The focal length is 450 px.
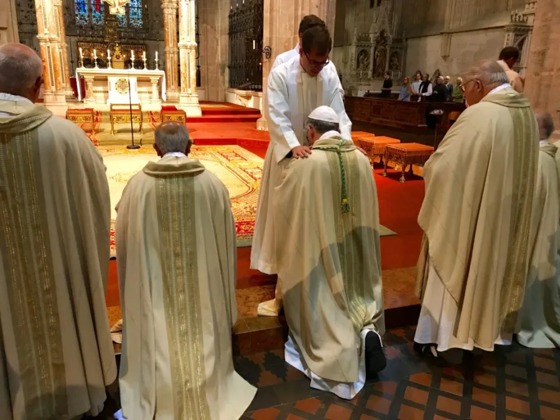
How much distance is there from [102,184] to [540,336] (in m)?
3.03

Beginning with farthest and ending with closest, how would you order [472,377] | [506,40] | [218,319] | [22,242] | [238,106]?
[238,106] > [506,40] > [472,377] > [218,319] > [22,242]

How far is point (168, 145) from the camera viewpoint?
6.85 feet

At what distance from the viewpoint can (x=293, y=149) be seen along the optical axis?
2766 millimetres

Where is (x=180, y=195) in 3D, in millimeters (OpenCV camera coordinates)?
(-470, -70, 2098)

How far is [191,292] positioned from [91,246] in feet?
1.71

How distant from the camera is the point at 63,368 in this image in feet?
6.97

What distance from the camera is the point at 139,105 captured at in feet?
34.5

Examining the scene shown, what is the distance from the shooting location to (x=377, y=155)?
24.9 ft

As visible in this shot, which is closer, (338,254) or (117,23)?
(338,254)

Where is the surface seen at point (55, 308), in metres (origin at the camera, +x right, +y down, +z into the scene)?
(-1.04, 0.45, 2.06)

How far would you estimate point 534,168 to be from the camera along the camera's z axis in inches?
105

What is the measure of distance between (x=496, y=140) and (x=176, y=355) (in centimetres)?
209

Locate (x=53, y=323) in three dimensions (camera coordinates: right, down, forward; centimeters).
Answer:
(-105, 53, 207)

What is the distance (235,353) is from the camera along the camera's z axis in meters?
2.96

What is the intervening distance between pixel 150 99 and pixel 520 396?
11772 millimetres

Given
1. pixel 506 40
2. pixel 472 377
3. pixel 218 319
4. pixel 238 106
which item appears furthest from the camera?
pixel 238 106

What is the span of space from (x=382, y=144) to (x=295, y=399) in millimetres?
5613

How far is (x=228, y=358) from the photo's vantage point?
7.88ft

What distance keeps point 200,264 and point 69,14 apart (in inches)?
701

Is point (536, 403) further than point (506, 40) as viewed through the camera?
No

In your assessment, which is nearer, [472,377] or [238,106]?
[472,377]

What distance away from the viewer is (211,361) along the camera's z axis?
2.25 meters
